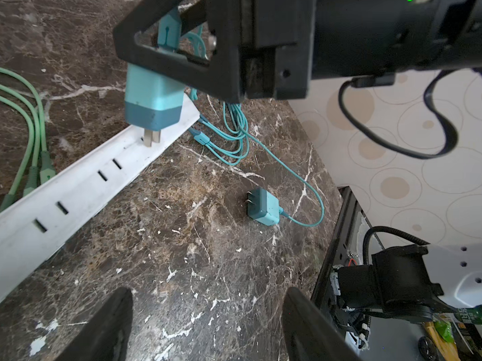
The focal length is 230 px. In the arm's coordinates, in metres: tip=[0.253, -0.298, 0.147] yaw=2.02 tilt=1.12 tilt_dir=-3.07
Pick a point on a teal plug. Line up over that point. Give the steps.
Teal plug: at (153, 97)
Going straight down, the gripper lands at: (108, 304)
Error right in the picture ≈ -0.031 m, after correcting for the viewing angle (in raw pixels, the point is right of the landing spot)
Error up in the picture ≈ 0.100 m
Picture right, in the arm's axes = (cos(yaw), sin(yaw)) = (cos(2.02), sin(2.02)) = (-0.434, 0.901)
Picture up, in the arm's axes = (-sin(yaw), cos(yaw)) = (-0.901, -0.434)
Move = error right × picture right + error up × picture up = -0.031 × (-0.434, 0.901) + 0.100 × (-0.901, -0.434) = (-0.077, -0.071) m
Target = tip + move = (0.253, -0.298) + (-0.077, -0.071) = (0.176, -0.369) m
Length of the move = √((-0.077)² + (-0.071)²) = 0.105 m
Lined up before moving (within 0.02 m)? 0.105 ≥ 0.02, so no
